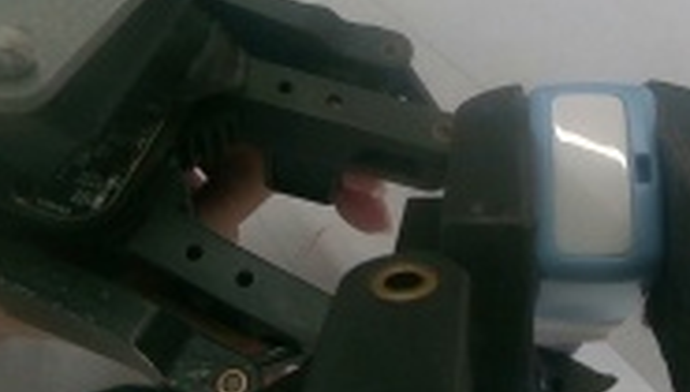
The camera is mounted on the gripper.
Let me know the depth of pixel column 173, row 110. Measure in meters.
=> roughly 0.158 meters
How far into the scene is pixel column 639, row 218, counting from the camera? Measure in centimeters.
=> roughly 8.5 centimeters
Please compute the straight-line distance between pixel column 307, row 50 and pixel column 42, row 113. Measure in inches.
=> roughly 2.5 inches
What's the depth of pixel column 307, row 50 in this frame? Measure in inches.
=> roughly 6.9 inches
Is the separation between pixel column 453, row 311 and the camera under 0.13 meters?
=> yes
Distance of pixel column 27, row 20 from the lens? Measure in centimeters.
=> roughly 10.4 centimeters
